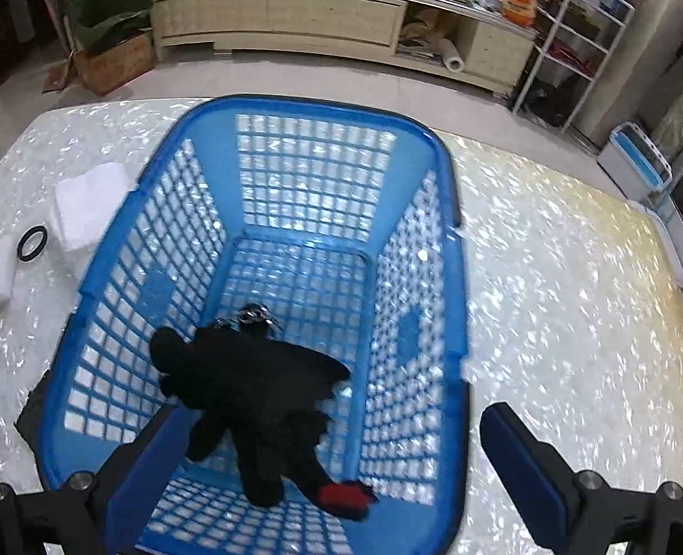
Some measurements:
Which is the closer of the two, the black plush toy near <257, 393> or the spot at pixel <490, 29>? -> The black plush toy near <257, 393> is closer to the camera.
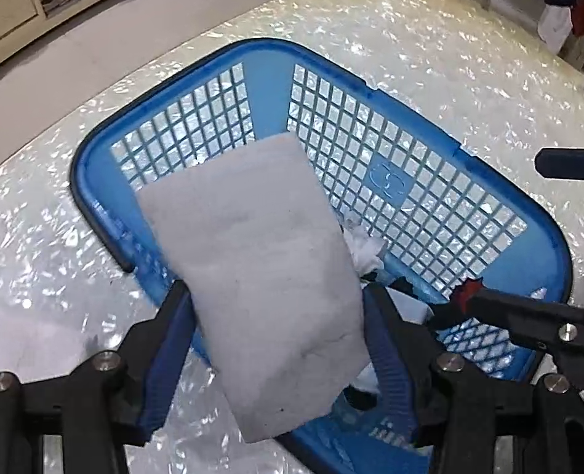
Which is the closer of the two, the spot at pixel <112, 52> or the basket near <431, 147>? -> The basket near <431, 147> is closer to the camera.
